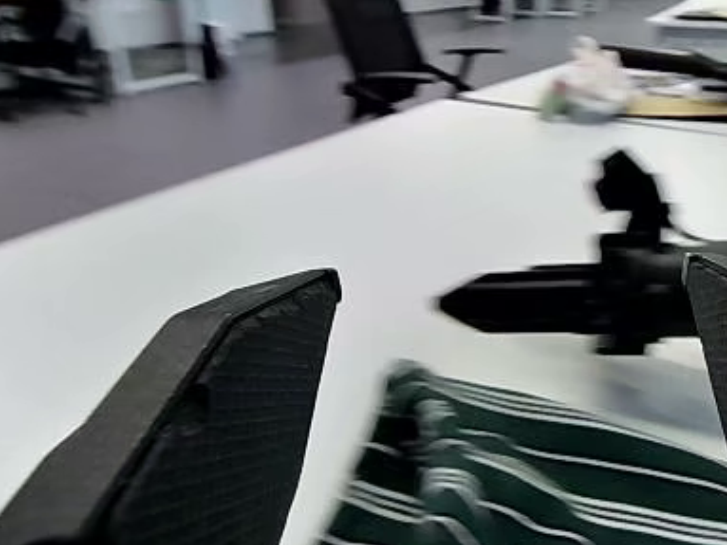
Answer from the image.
- How much is the distance from pixel (530, 409) to pixel (492, 281)?
(1) 69.4 cm
(2) 33.5 cm
(3) 7.8 cm
(4) 16.1 cm
- (3)
- Which one is deeper in the image, pixel (576, 401) or pixel (10, 283)?
(1) pixel (576, 401)
(2) pixel (10, 283)
- (2)
- For my depth test, please say which of pixel (530, 409) and pixel (260, 335) is the farther object.
(1) pixel (530, 409)
(2) pixel (260, 335)
- (1)
- What depth does the camera see pixel (496, 361) at?
(1) 60.7 cm
(2) 35.5 cm
- (2)
- How far from the camera would you say pixel (371, 407) is?
(1) 59.9 cm
(2) 33.0 cm
- (2)
- distance from camera to pixel (492, 281)?
(1) 33.9 cm
(2) 23.6 cm
- (1)
- Report the point-to-point distance between pixel (260, 335) and pixel (576, 401).
(1) 51.4 cm
(2) 28.3 cm
- (2)
